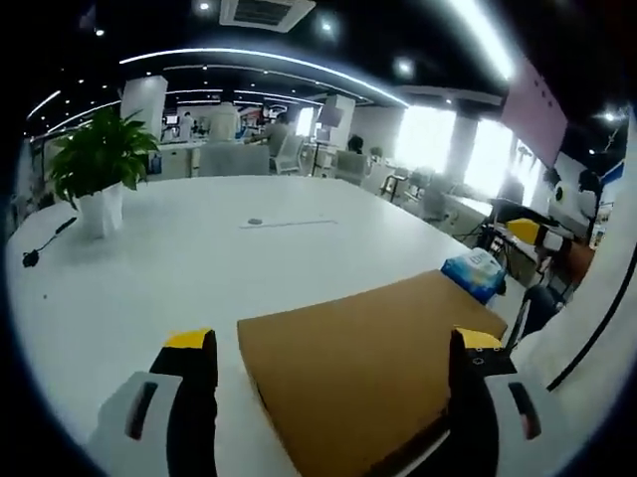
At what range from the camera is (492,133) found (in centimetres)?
277.4

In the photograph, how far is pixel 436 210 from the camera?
2.222 metres

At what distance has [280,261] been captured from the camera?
414mm

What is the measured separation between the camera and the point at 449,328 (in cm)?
19.6

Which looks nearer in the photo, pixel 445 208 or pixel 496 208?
pixel 496 208

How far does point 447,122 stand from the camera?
11.572 ft

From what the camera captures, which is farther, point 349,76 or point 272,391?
point 349,76

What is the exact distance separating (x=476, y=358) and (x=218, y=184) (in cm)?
99.1

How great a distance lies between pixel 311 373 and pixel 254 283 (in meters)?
0.237

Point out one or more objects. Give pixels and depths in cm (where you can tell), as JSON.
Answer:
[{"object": "black cable", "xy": [45, 243]}, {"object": "potted plant", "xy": [100, 165]}, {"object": "brown cardboard shoe box", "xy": [368, 383], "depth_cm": 13.4}, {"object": "white table", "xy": [199, 248], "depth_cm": 39.1}]

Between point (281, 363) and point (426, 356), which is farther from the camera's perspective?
point (426, 356)

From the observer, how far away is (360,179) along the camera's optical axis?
2993mm

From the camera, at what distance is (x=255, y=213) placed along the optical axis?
0.603m

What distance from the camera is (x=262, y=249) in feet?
1.436

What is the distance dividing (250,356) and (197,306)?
0.615 feet

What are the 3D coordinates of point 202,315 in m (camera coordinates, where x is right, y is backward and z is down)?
(-0.185, -0.253, 0.106)

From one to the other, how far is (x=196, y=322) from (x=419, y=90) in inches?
206.85

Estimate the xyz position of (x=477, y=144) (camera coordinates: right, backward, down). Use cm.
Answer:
(291.1, -308.3, -194.1)
